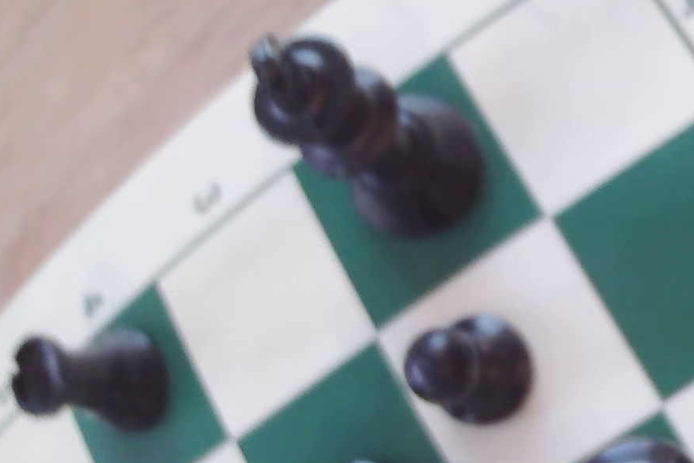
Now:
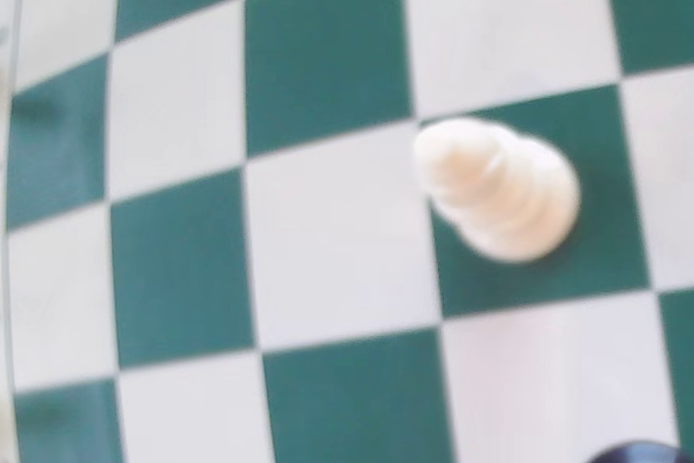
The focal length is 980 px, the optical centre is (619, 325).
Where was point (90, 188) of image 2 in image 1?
out of view
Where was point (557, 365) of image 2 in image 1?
out of view
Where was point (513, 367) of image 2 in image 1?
out of view
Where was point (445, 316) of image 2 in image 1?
out of view
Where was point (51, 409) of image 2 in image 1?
out of view
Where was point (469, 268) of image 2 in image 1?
out of view
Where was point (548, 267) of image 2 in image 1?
out of view
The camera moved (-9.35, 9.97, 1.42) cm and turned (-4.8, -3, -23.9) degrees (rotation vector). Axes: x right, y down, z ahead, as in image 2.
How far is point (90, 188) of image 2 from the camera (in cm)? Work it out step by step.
Match in image 1: out of view, so can't triangulate
Estimated depth ≈ 18.0 cm
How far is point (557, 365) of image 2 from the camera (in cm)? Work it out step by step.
Match in image 1: out of view, so can't triangulate
Estimated depth ≈ 16.2 cm
